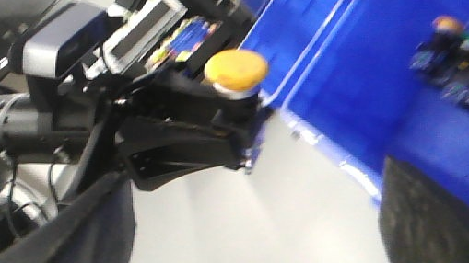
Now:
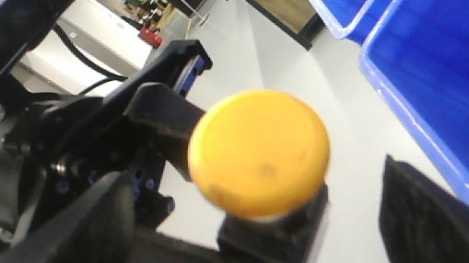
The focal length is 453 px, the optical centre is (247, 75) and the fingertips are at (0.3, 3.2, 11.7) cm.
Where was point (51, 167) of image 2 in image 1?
[114, 102]
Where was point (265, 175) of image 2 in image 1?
[241, 72]
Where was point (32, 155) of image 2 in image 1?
[105, 93]
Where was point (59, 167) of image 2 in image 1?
[120, 101]
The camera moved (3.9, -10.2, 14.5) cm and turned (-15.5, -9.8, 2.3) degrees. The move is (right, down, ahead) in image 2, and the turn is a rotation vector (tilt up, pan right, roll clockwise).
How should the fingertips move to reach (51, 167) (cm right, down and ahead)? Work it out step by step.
Match in image 1: (114, 102)
Lens distortion: small
With the camera's turn undone = (114, 102) rotated by (15.5, 9.8, -2.3) degrees = (192, -17)
Disparity in y = -17 − 167 = -184 px
Pixels from centre = -17 − 75 = -92 px
Depth = (focal length × move down − pixels from centre × move ahead) ÷ disparity = (453 × (-10.2) − (-92) × 14.5) ÷ (-184) = (-4620.6 − (-1334)) ÷ (-184) = -3286.6 ÷ (-184) = 17.9 cm
Right of the camera = (x − centre x) × depth ÷ focal length = (51 − 247) × 17.9 ÷ 453 = -7.7 cm
Down from the camera = (y − centre y) × depth ÷ focal length = (167 − 75) × 17.9 ÷ 453 = 3.6 cm
Offset = (right, down, depth) − fingertips = (-7.7, 3.6, 17.9) − (0.3, 3.2, 11.7) = (-8.0, 0.4, 6.2) cm
Would closing now pinch that exact spot? no
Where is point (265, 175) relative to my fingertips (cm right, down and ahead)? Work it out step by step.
Match in image 1: (241, 72)
Lens distortion: small
With the camera's turn undone = (241, 72) rotated by (15.5, 9.8, -2.3) degrees = (318, -56)
Disparity in y = -56 − 175 = -231 px
Pixels from centre = -56 − 75 = -131 px
Depth = (focal length × move down − pixels from centre × move ahead) ÷ disparity = (453 × (-10.2) − (-131) × 14.5) ÷ (-231) = (-4620.6 − (-1899.5)) ÷ (-231) = -2721.1 ÷ (-231) = 11.8 cm
Right of the camera = (x − centre x) × depth ÷ focal length = (265 − 247) × 11.8 ÷ 453 = 0.5 cm
Down from the camera = (y − centre y) × depth ÷ focal length = (175 − 75) × 11.8 ÷ 453 = 2.6 cm
Offset = (right, down, depth) − fingertips = (0.5, 2.6, 11.8) − (0.3, 3.2, 11.7) = (0.2, -0.6, 0.1) cm
Would closing now pinch that exact spot? yes
